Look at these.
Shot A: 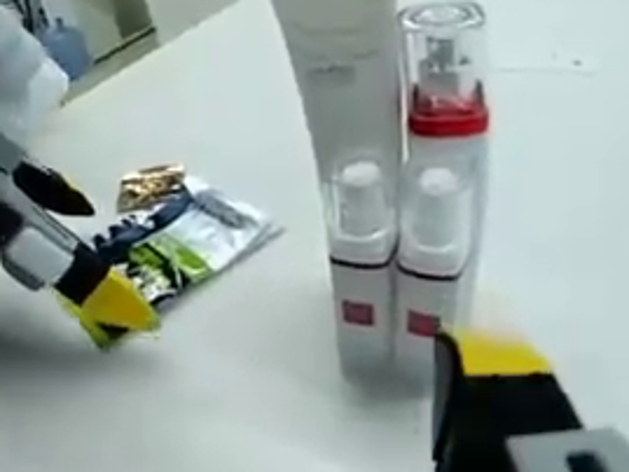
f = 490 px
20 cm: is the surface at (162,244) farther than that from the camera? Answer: yes
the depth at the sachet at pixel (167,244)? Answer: 35.9 cm
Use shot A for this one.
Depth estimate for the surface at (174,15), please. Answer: 272.3 cm
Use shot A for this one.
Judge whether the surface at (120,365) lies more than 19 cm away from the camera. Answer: yes
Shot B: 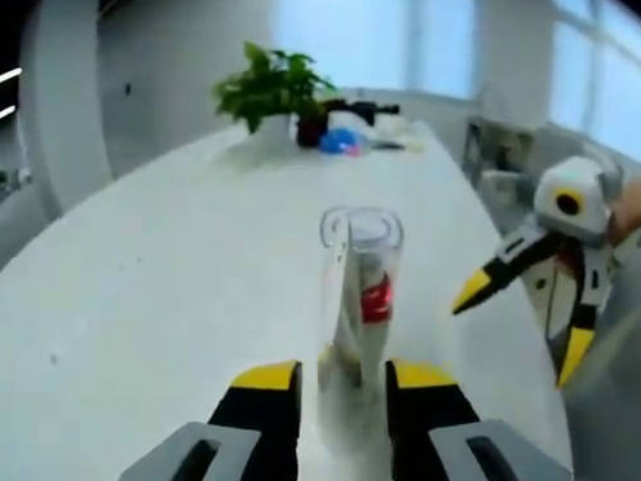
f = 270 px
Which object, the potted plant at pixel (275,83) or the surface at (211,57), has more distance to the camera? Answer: the surface at (211,57)
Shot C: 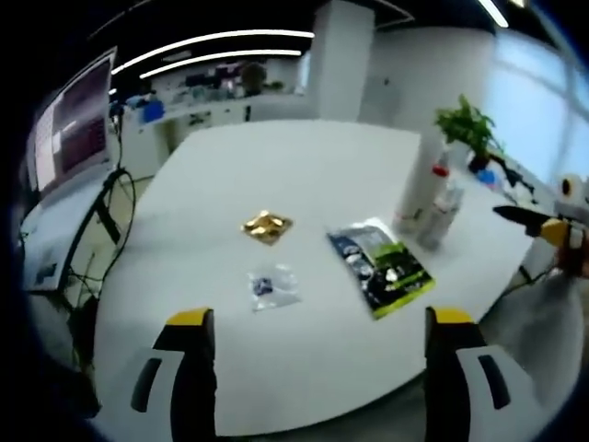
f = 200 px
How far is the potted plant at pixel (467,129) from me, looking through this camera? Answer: 63.3 cm
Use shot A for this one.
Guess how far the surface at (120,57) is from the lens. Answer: 333.6 cm
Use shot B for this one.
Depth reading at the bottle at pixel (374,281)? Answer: 13.4 cm
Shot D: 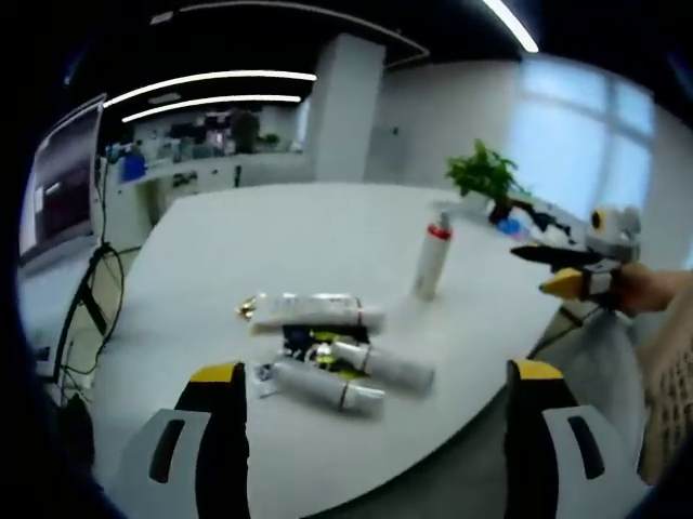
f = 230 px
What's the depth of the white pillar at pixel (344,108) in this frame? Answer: 230.6 cm
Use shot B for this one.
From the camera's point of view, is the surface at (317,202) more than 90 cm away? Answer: no
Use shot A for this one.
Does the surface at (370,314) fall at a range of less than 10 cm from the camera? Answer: no
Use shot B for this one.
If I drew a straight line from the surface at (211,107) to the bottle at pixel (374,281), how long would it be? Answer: 254.6 cm
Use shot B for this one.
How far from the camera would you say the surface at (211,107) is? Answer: 212.8 cm
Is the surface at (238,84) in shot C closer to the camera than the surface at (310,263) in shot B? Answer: no
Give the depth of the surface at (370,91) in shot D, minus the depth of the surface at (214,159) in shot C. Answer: 177.2 cm
